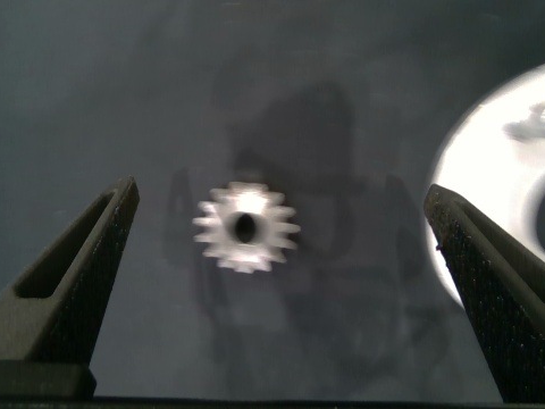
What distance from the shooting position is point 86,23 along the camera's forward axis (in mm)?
168

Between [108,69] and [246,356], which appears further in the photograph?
[246,356]

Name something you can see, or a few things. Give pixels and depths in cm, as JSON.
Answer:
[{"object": "disc", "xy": [488, 170], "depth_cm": 17.5}]

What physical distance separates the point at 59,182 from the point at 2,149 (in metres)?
0.034

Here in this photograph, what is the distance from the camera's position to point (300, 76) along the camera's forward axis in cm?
17.2

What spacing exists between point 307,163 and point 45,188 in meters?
0.136

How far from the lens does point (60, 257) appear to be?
0.277ft

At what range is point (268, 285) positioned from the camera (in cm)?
19.5

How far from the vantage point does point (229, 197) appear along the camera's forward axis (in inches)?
6.29

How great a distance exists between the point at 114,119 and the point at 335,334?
0.160 meters

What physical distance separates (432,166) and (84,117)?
0.171 meters

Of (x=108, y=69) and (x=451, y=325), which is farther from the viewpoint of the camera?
(x=451, y=325)

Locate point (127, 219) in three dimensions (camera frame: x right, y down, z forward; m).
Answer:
(-0.045, 0.005, 0.112)

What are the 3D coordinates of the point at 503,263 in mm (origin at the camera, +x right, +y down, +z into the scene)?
(55, 14, 91)

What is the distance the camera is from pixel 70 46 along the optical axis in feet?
0.559

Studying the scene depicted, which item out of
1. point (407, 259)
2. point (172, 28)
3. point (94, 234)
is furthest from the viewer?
point (407, 259)

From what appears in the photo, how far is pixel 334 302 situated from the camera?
0.646 ft

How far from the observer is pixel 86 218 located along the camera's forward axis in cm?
9.7
